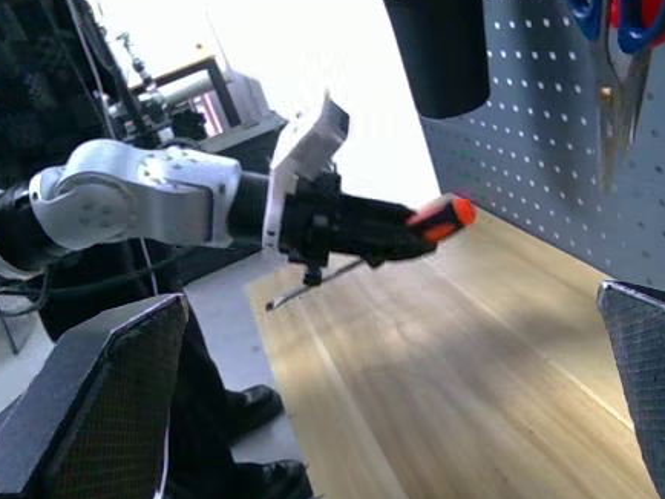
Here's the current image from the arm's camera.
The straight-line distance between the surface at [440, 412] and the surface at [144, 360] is 369 millimetres.
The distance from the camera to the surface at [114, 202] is 408 millimetres.
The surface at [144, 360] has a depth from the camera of 83 millimetres.
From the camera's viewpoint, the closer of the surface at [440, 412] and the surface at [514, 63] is the surface at [440, 412].
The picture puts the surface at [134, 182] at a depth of 405 millimetres.
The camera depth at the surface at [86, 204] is 406 millimetres.
